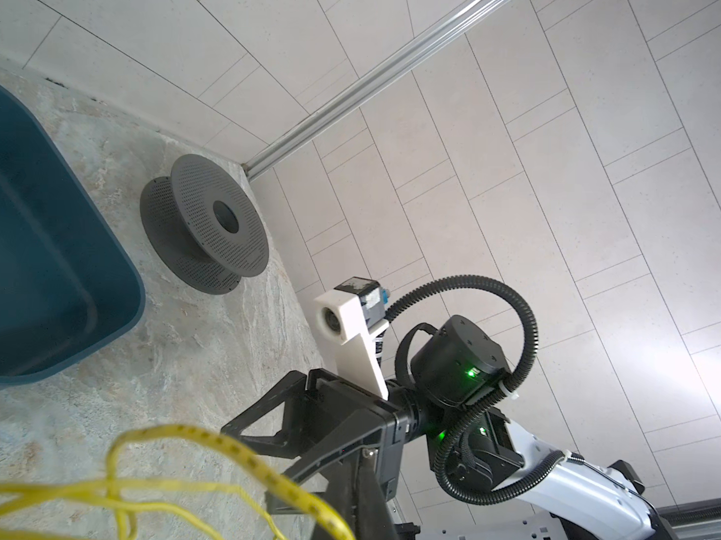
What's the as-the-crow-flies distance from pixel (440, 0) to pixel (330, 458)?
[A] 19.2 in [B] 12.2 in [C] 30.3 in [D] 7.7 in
C
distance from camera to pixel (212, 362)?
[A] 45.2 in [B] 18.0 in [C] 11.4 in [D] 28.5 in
B
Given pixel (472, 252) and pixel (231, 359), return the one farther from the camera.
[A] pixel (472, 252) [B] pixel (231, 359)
A
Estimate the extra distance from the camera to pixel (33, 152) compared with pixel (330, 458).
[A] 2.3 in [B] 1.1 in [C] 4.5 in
C
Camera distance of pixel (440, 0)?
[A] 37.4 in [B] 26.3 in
B
